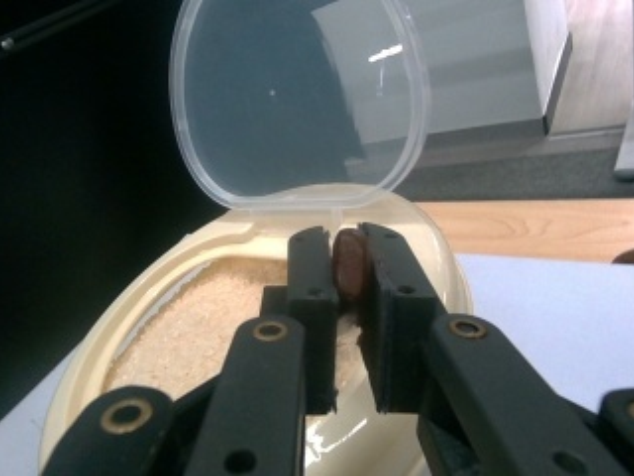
How far off is pixel (325, 336) from whoever took this picture? A rough figure will do.
8 centimetres.
Quick one: pixel (127, 102) nearer the lens than the rice at pixel (203, 322)?
Nope.
Taking pixel (278, 403) as the reference, how far behind it is the spoon handle at pixel (347, 272) in depth? A rough figure will do.
4 centimetres.
nearer the camera? pixel (615, 102) or pixel (22, 66)
Pixel (22, 66).
With pixel (359, 92) as zero, what's the depth of pixel (201, 217)? A rough figure will do.
125 centimetres.
So how far is pixel (127, 102) from the spoon handle at pixel (347, 272)? A rough figure will do.
131 centimetres.
How far is pixel (201, 217) away from the rice at pixel (203, 322)? A rough figure will do.
126 centimetres.
